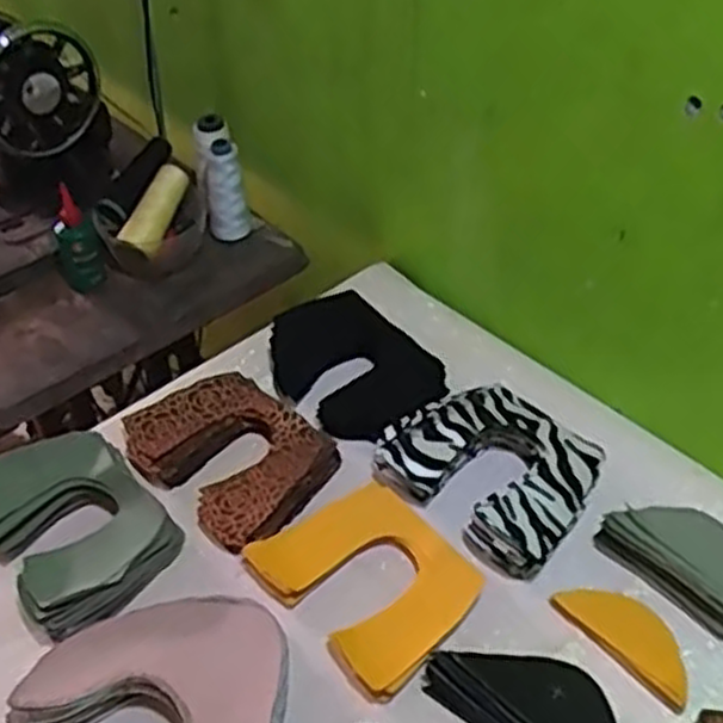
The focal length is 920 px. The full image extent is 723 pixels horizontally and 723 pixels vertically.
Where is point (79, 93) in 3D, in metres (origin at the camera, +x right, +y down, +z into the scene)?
(-0.315, -0.296, 1.013)

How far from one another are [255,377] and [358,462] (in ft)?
0.45

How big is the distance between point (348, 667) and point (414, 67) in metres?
0.55

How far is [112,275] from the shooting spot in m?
1.01

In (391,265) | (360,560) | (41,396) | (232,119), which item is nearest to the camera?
(360,560)

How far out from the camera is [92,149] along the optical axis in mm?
1076

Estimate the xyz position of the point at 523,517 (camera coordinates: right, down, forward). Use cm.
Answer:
(12.0, 11.7, 69.0)

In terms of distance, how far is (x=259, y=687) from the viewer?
1.951 feet

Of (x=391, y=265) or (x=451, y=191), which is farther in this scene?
(x=391, y=265)

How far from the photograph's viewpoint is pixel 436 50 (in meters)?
0.84

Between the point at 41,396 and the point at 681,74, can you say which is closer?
the point at 681,74

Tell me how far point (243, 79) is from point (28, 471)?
0.61 meters

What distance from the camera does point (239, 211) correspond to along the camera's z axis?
1.04 m

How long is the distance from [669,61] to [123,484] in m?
0.52

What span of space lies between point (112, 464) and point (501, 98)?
0.45m

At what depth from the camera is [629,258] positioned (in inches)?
30.31

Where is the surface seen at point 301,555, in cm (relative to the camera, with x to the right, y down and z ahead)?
(-4.8, 15.2, 70.7)

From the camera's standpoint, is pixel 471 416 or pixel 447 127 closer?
pixel 471 416

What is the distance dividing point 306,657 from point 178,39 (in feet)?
2.62

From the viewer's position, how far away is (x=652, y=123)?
27.71 inches

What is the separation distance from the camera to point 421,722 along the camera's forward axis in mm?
629

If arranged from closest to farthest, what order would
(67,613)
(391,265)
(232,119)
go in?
(67,613), (391,265), (232,119)

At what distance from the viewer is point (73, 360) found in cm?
90.8
